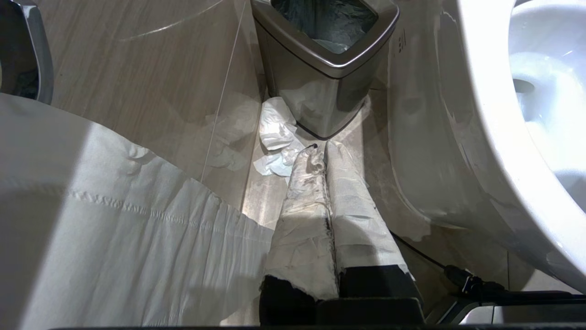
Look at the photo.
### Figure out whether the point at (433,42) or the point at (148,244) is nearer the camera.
The point at (148,244)

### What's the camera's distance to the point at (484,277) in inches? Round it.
~25 in

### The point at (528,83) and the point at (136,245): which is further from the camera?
The point at (528,83)

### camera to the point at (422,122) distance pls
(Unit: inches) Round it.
~22 in

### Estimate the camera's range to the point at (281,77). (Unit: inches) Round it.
~23 in

